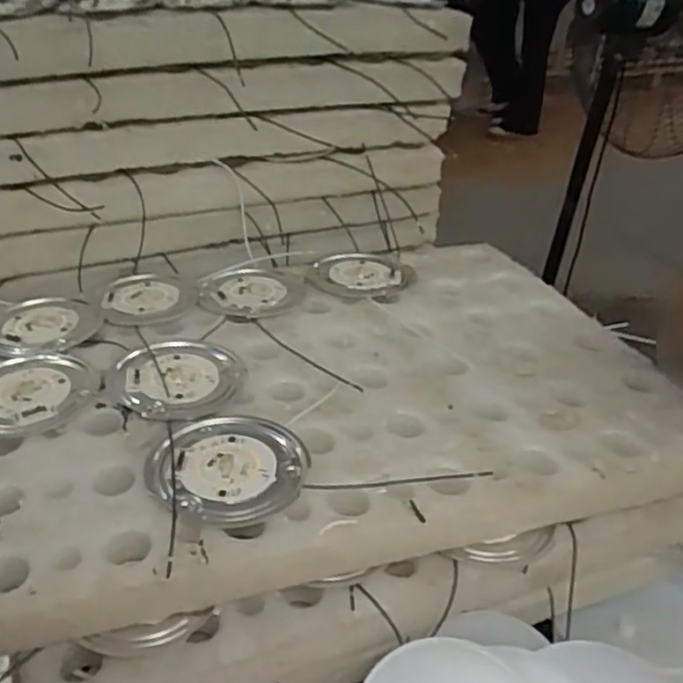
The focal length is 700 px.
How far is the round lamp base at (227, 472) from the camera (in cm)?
45.9
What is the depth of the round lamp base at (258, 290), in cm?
67.0
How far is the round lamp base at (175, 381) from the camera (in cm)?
54.5
